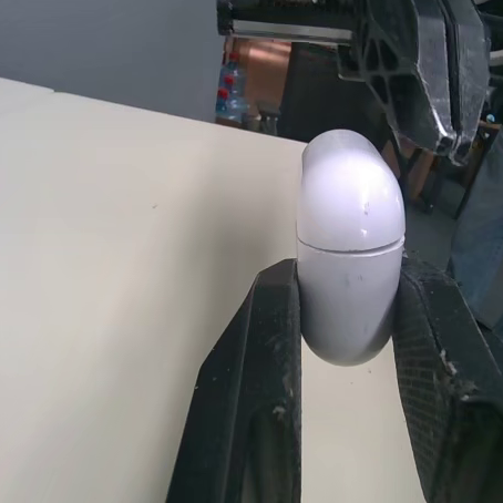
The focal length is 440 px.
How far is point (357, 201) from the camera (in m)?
0.077
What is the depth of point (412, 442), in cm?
7.3
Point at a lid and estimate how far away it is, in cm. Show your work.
Pixel: (349, 209)
Edges: (300, 190), (400, 190)
Size in the image = 400 - 300 = 100 px
Real size: about 1.9 cm
Distance = focal length * real size / size in the image = 440 * 1.9 / 100 = 8.4 cm
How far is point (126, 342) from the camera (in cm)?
21.6
